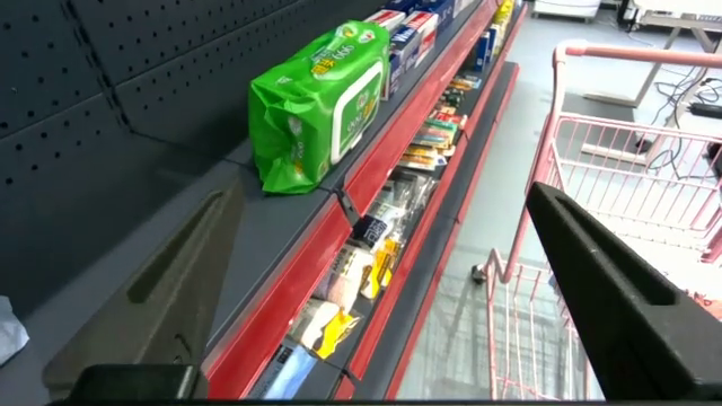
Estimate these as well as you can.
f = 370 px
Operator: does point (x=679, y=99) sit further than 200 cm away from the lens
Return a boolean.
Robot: True
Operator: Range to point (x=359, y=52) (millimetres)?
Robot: 371 mm.
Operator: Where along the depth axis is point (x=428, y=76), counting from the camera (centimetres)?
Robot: 57.9 cm.
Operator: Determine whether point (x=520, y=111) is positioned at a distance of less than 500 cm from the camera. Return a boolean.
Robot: True
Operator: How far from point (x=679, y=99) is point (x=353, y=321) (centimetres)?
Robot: 279.3 cm.
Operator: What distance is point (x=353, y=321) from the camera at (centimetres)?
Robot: 73.0 cm.
